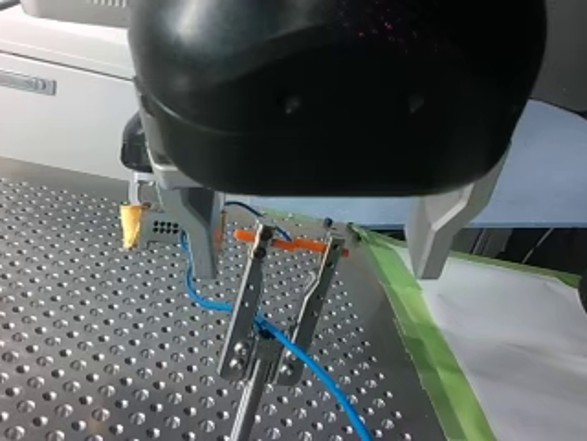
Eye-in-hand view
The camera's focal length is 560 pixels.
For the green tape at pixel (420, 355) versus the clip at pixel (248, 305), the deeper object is the green tape.
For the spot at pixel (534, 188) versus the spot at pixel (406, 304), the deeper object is the spot at pixel (534, 188).
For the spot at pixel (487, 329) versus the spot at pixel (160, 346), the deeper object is the spot at pixel (487, 329).
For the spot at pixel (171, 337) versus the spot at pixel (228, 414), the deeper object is the spot at pixel (171, 337).
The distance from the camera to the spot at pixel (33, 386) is 13 inches.
